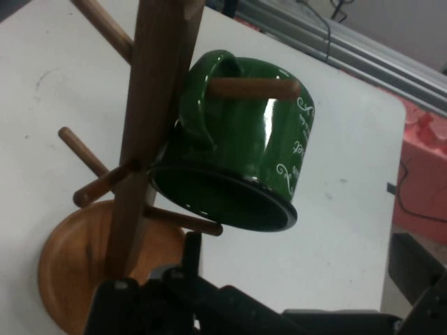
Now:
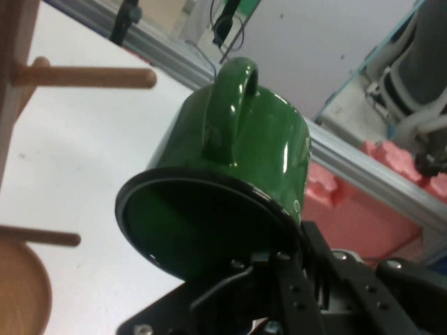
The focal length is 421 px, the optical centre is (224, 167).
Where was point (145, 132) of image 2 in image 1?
hidden
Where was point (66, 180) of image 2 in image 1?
hidden
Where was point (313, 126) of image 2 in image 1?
[443, 76]
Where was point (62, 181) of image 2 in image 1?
hidden
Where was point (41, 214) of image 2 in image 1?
hidden
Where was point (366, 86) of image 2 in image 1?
out of view
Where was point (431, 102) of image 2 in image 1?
out of view
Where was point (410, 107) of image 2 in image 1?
out of view
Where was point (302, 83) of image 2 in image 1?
[428, 29]
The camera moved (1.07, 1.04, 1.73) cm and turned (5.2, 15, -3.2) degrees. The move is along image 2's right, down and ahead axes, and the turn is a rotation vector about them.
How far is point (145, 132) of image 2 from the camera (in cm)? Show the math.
Same point in image 1: hidden, so can't triangulate
Estimated depth ~ 62.8 cm
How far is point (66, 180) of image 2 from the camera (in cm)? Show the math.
Same point in image 1: hidden, so can't triangulate
Estimated depth ~ 50.7 cm
